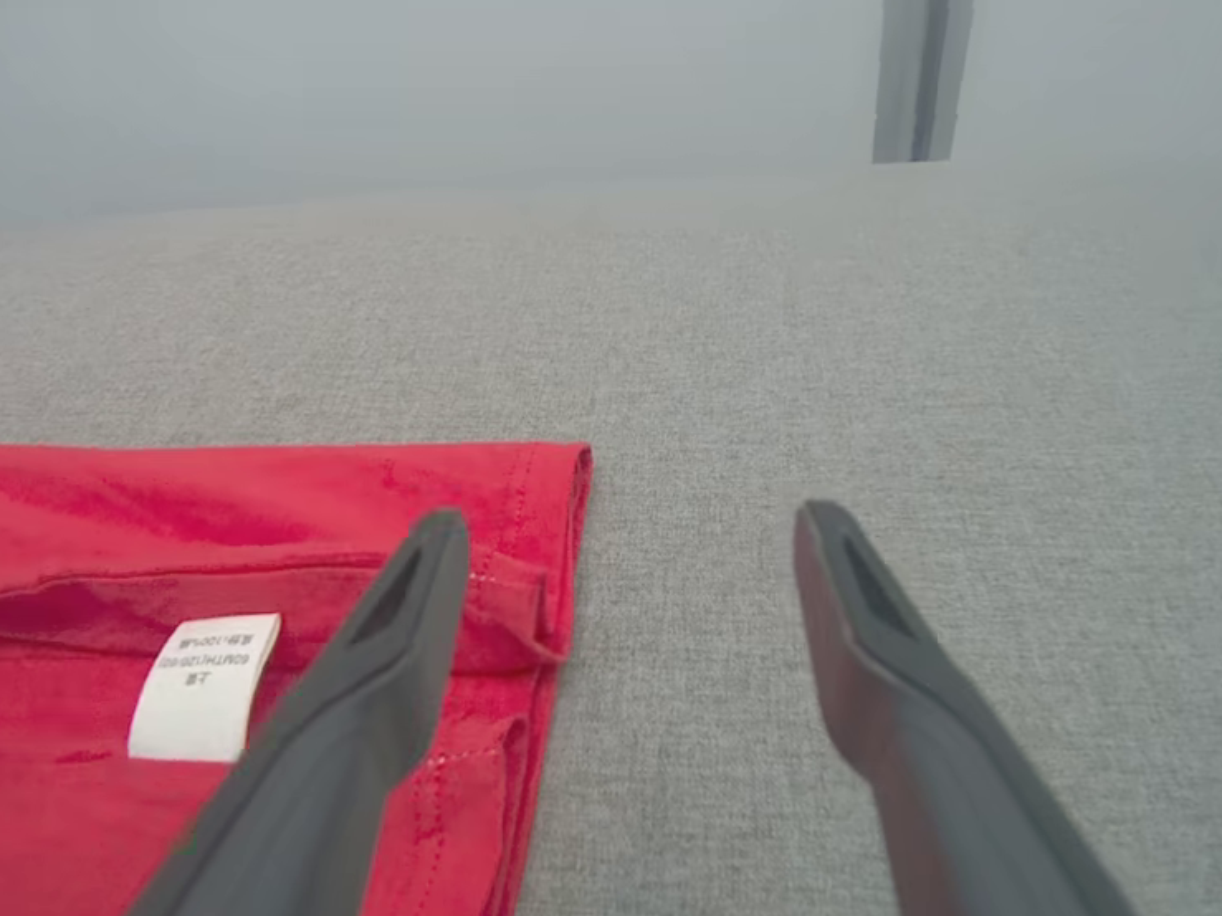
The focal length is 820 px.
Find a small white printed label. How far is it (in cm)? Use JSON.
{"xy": [190, 708], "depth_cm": 16.6}
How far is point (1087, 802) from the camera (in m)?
0.153
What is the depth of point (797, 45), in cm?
63.7
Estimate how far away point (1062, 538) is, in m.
0.198
